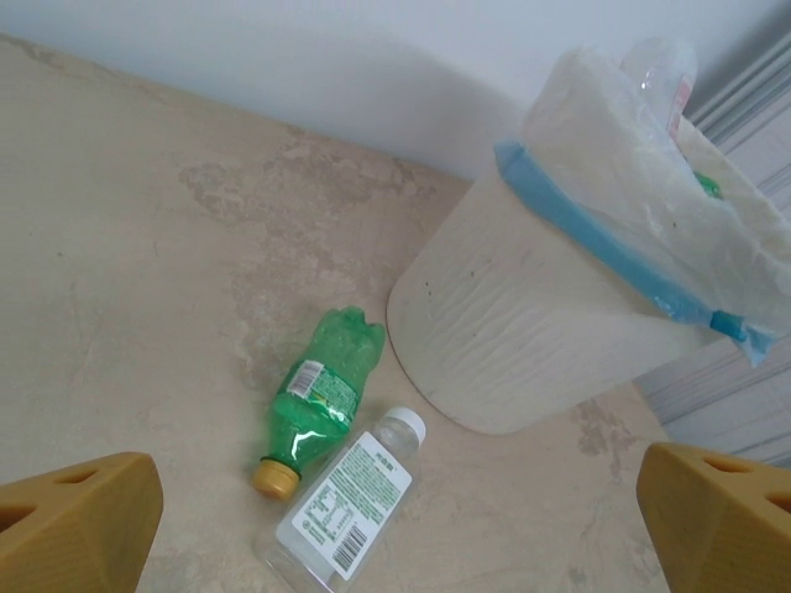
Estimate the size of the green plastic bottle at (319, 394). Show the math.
True size ≈ 16.0 cm
Opposite edges: (274, 498), (358, 309)
Apparent size = √((358 - 274)² + (498 - 309)²) = 207 px
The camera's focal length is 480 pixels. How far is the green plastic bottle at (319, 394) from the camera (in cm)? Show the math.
Distance = focal length × true size / apparent size = 480 × 16.0 / 207 = 37.1 cm
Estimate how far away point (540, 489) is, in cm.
49.9
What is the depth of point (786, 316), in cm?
31.1
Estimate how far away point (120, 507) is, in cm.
8.3
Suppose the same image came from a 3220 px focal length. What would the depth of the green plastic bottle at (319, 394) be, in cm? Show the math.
Distance = focal length × true size / apparent size = 3220 × 16.0 / 207 = 248.9 cm
